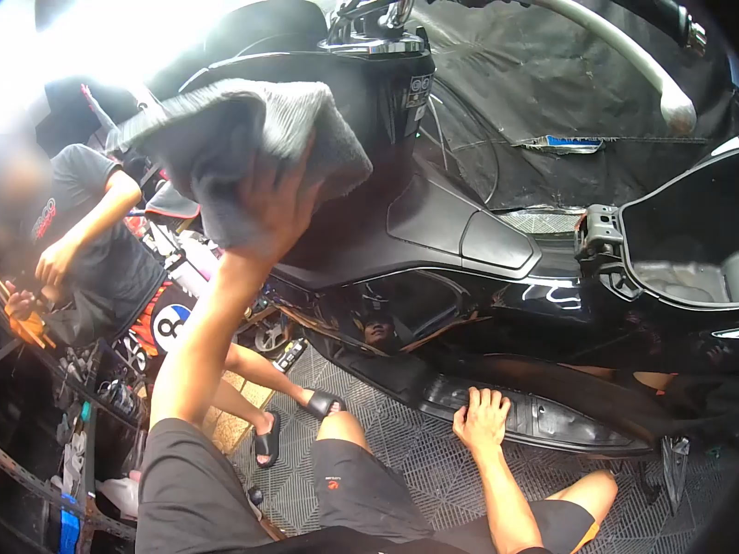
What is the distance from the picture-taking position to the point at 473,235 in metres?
0.460

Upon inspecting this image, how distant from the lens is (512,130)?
3.555 feet

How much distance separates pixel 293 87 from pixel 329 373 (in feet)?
4.143

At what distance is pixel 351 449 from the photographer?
1.894ft

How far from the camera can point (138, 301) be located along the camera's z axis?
609mm

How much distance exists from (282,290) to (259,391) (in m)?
1.094

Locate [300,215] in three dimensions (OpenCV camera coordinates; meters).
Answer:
(-0.074, -0.067, 0.295)

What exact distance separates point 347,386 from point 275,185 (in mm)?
1108

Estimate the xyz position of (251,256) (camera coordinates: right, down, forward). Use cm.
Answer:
(-12.5, -2.1, 28.3)

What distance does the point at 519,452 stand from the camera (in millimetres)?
634

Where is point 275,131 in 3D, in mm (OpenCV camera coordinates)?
(-61, -97, 163)

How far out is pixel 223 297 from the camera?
0.283 meters

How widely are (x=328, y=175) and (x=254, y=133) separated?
12.2 centimetres

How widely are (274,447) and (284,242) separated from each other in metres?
1.128

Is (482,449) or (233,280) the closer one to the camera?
(233,280)

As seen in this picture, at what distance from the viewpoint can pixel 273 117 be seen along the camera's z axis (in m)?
0.162

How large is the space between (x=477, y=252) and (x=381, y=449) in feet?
2.646

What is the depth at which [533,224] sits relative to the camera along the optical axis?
128.0 centimetres

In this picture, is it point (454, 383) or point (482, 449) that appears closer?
point (482, 449)

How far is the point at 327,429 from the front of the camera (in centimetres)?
64.6

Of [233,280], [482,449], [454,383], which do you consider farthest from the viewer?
[454,383]

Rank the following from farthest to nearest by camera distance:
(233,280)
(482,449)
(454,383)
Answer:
(454,383) > (482,449) > (233,280)
